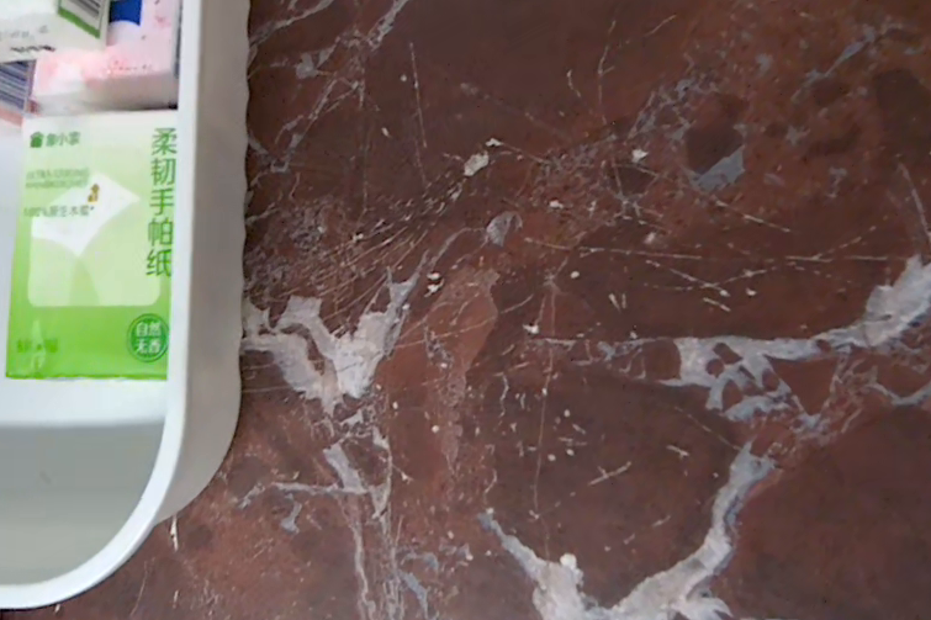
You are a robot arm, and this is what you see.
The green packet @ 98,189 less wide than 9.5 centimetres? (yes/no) yes
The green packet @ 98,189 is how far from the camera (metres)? 0.239
